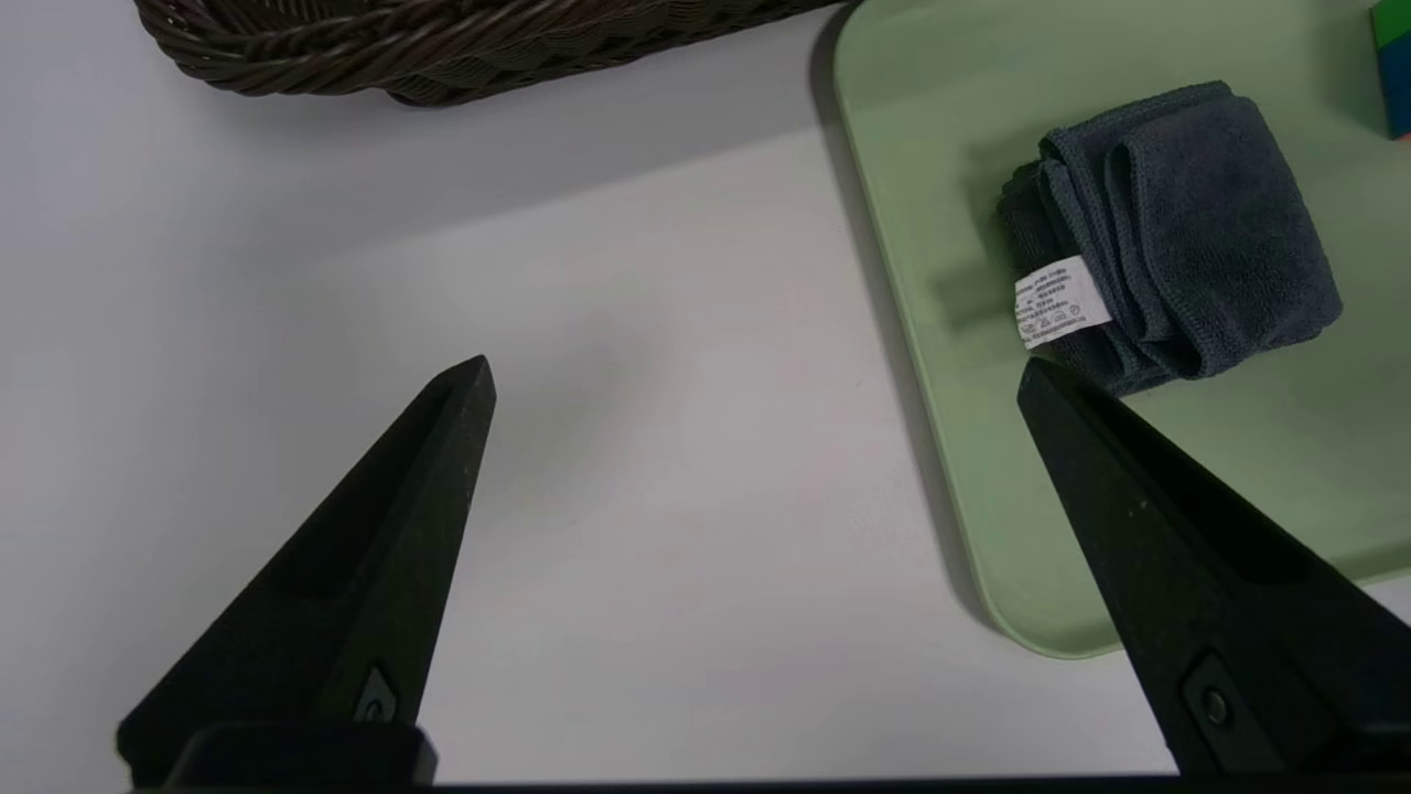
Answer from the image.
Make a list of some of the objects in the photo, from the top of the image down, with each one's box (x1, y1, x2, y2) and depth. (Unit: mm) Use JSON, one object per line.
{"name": "green tray", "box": [834, 0, 1411, 657], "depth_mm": 286}
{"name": "dark gray folded towel", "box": [999, 83, 1342, 394], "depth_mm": 239}

